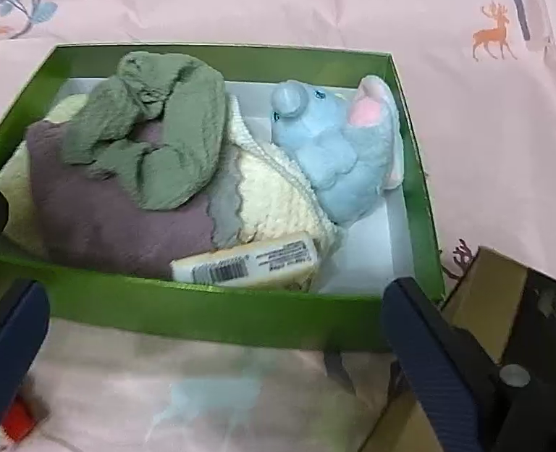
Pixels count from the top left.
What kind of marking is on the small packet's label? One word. Barcode
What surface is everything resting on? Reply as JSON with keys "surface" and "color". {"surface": "printed fabric", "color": "pink"}
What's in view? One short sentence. A green box holds a green scrunchie, purple and cream cloth, a small packet and a blue plush toy, with part of a cardboard-colored and black object nearby.
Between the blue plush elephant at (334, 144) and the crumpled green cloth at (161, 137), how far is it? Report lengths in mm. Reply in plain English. approx 100 millimeters
